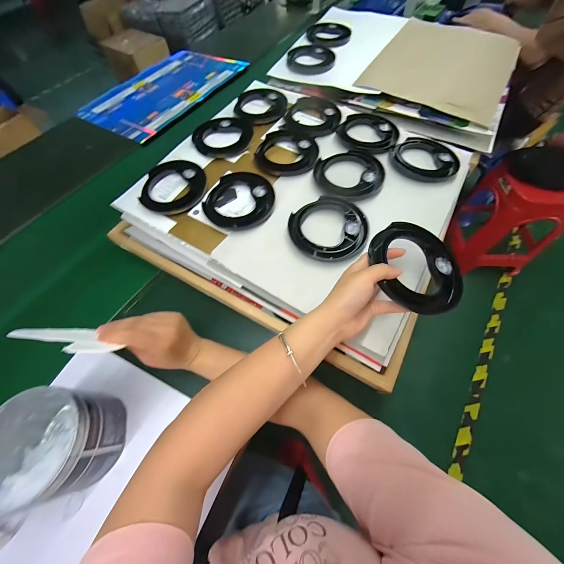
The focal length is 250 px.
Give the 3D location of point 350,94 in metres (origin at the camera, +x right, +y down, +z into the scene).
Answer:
(0.173, -0.474, 0.621)

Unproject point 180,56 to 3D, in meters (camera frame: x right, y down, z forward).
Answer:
(-0.433, -0.959, 1.045)

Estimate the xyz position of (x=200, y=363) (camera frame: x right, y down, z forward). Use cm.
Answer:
(-12.4, 12.4, 37.2)

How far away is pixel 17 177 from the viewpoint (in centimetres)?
66.2

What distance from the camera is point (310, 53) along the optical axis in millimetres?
670

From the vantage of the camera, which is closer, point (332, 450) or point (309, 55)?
point (332, 450)

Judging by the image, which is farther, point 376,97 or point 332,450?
point 376,97

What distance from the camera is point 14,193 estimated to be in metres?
0.662

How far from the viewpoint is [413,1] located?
1027mm

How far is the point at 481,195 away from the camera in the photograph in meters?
1.304

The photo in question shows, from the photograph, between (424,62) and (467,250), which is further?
(467,250)

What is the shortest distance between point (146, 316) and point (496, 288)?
1604mm

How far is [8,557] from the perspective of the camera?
1.105ft

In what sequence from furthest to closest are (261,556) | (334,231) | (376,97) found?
(376,97) > (334,231) > (261,556)

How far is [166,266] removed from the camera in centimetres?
48.7

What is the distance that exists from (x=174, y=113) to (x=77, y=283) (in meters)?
0.637

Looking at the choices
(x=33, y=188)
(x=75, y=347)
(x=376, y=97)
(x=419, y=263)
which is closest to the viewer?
(x=75, y=347)

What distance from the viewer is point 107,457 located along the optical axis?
1.127 feet

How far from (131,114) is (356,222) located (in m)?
0.891

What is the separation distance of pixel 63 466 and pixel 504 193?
1510 millimetres

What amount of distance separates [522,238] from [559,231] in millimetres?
305

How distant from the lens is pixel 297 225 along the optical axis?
0.421m

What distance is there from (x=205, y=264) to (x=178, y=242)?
2.54 inches
